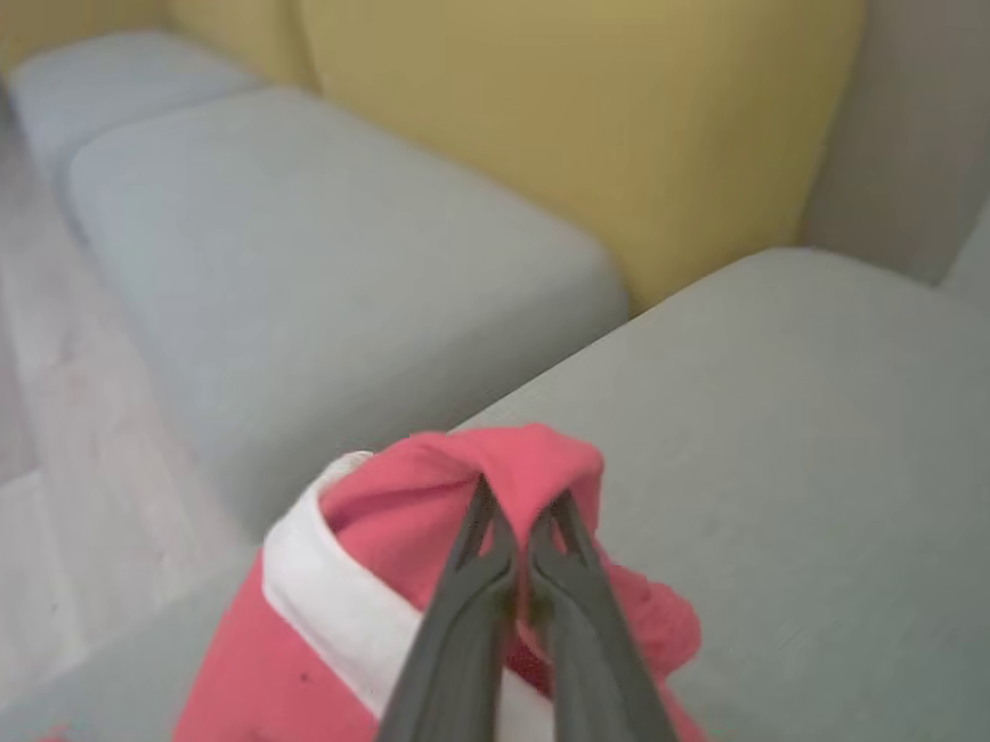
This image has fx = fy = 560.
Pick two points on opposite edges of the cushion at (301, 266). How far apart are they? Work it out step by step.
Actual size: about 54.9 cm
Opposite edges: (146, 353), (470, 173)
Size in pixels = sqrt((470 - 146)^2 + (353 - 173)^2) = 371 px
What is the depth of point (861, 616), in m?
0.353
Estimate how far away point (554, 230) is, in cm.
79.1
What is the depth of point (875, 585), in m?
0.367
